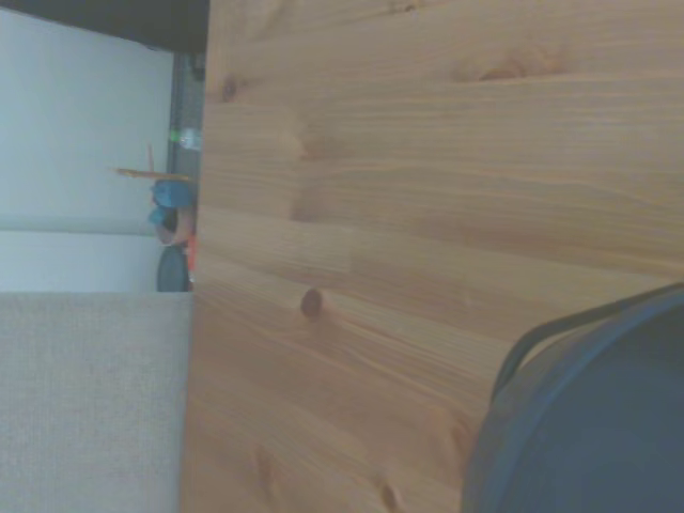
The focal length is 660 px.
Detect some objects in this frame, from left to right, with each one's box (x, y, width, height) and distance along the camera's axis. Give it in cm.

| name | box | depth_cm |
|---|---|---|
| blue container | [152, 181, 41, 27] | 197.0 |
| dark green round object | [157, 246, 32, 47] | 208.9 |
| plastic bottle | [169, 128, 33, 24] | 169.4 |

